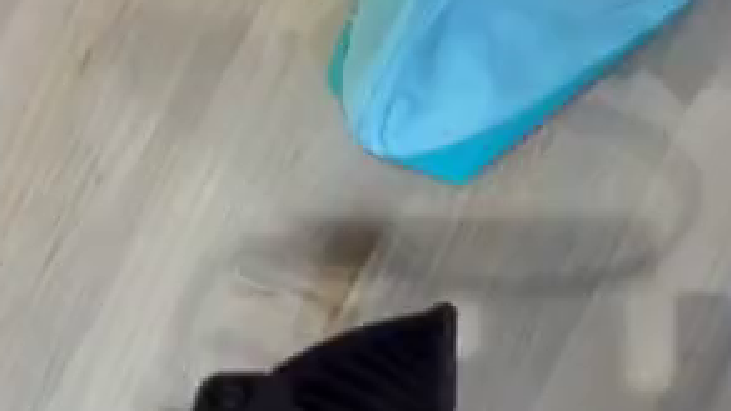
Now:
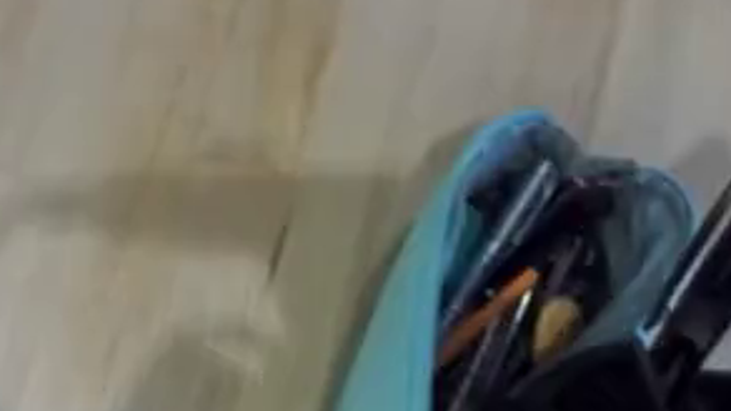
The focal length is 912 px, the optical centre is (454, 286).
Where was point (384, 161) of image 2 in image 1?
out of view
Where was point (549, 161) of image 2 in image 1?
out of view
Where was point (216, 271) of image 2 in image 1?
out of view
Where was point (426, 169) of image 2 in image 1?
out of view
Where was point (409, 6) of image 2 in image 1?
out of view
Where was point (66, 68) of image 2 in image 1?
out of view
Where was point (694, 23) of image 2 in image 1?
out of view
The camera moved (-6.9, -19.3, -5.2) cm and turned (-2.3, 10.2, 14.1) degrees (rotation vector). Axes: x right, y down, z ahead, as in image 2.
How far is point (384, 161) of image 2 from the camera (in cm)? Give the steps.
Same point in image 1: out of view, so can't triangulate
Depth ≈ 43.9 cm
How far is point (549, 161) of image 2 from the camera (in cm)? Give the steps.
Same point in image 1: out of view, so can't triangulate
Depth ≈ 41.1 cm
